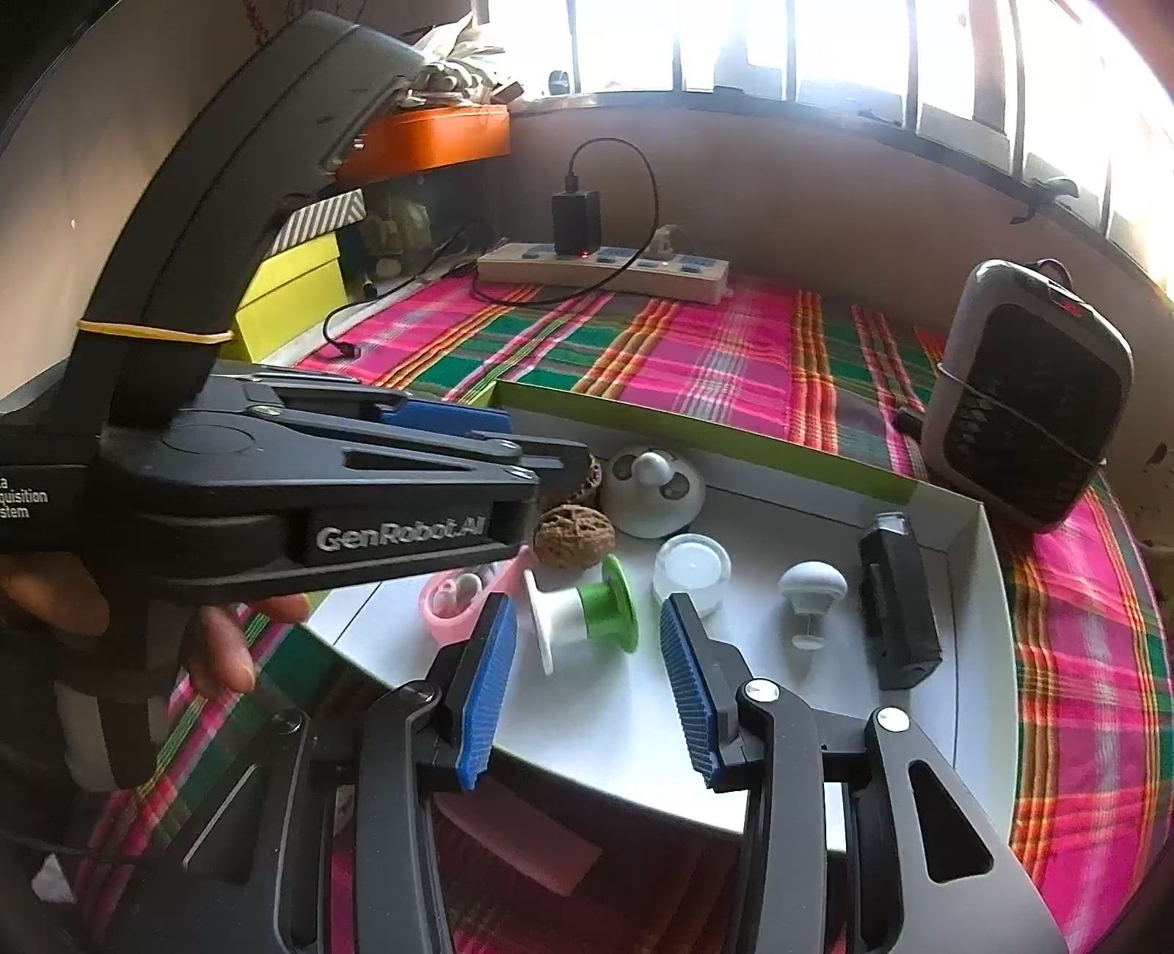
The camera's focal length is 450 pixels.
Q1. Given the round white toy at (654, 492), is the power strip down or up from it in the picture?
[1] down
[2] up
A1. 2

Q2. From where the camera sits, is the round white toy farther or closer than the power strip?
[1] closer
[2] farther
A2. 1

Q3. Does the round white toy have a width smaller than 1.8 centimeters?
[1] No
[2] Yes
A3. 1

